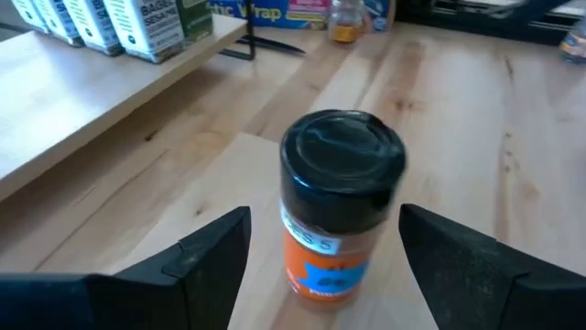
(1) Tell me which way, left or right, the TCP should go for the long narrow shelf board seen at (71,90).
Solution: left
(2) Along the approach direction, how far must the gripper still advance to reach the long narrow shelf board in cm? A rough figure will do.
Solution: 15
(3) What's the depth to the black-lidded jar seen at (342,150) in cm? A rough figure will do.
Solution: 11
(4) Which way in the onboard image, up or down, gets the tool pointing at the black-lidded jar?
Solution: up
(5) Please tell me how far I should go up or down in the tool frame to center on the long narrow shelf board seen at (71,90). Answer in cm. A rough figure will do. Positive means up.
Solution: 3
